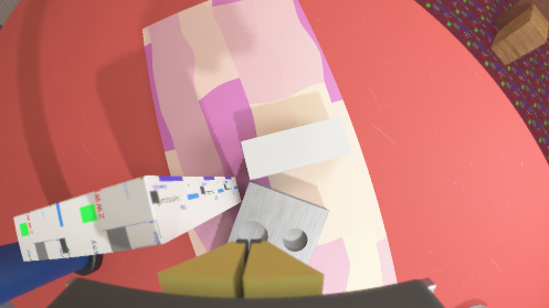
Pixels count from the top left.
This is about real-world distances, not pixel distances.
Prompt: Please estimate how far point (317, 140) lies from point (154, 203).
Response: 18.9cm

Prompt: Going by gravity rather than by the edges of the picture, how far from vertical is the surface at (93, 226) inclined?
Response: 90°

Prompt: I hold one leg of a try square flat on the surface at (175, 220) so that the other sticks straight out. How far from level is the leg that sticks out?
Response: 0°

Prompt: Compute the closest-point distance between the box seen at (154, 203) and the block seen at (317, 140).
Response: 2.4cm

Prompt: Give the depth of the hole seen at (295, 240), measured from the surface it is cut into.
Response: 1.3cm

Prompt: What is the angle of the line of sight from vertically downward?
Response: 6°

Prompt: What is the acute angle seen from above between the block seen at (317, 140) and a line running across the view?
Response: 14°

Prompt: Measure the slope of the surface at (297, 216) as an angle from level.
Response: 0°

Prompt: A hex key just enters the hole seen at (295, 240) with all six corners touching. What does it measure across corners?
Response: 2.7cm

